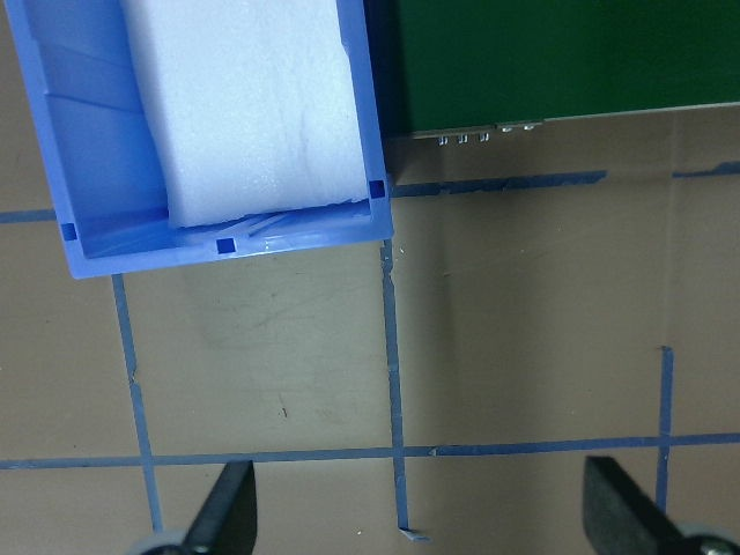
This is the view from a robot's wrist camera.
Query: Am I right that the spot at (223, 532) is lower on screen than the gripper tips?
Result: yes
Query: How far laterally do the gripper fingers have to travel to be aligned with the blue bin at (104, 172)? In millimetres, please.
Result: 195 mm to the left
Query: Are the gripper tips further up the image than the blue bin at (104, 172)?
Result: no
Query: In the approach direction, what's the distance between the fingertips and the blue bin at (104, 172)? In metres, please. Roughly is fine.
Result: 0.21 m
